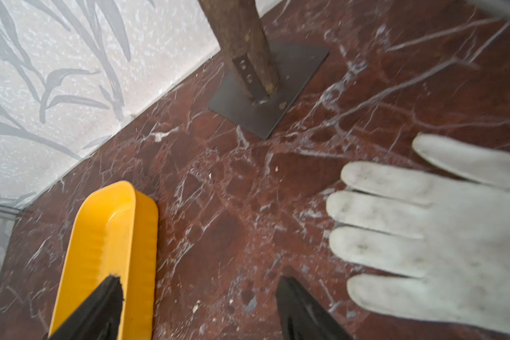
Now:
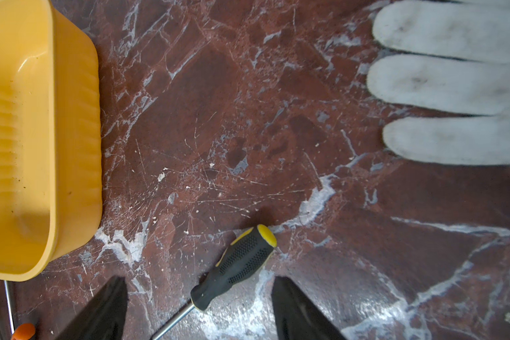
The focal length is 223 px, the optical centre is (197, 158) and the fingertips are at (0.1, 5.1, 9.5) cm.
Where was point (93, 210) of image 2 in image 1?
[145, 335]
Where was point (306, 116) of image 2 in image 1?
[294, 267]
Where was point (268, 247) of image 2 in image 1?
out of view
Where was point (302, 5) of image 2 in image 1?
[281, 188]
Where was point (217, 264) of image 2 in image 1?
out of view
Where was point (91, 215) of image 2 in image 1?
[143, 339]
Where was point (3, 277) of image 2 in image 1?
out of view
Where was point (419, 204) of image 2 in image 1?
out of view
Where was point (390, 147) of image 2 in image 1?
[353, 298]
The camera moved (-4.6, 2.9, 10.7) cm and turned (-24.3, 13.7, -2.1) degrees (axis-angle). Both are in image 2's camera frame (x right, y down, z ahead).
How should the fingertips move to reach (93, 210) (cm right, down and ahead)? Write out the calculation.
Match in image 1: (145, 335)
Lens distortion: small
Without the rotation = (145, 335) rotated by (24.3, -13.7, 2.1) degrees = (97, 219)
Disparity in y = 219 - 210 = 9 px, too small to triangulate
Depth ≈ 21.7 cm
Right of the camera ≈ -10.2 cm
Down from the camera ≈ 4.7 cm
Offset = (right, down, depth) - fingertips = (-10.2, 4.7, 21.7) - (0.1, 5.1, 9.5) = (-10.3, -0.4, 12.2) cm
If I closed now, would that point be between the fingertips? no
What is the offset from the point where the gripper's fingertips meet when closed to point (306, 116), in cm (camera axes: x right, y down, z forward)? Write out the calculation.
Match in image 1: (294, 267)
Lens distortion: small
Without the rotation = (294, 267) rotated by (24.3, -13.7, 2.1) degrees = (227, 163)
Disparity in x = 227 - 306 = -79 px
Pixels from centre = 227 - 197 = 30 px
Depth = (focal length × move right - pixels from centre × move ahead) / disparity = (223 × (-4.6) - 30 × 10.7) / (-79) = (-1025.8 - 321) / (-79) = -1346.8 / (-79) = 17.0 cm
Right of the camera ≈ 8.4 cm
Down from the camera ≈ -3.0 cm
Offset = (right, down, depth) - fingertips = (8.4, -3.0, 17.0) - (0.1, 5.1, 9.5) = (8.3, -8.1, 7.5) cm
If I closed now, would that point be between the fingertips? no
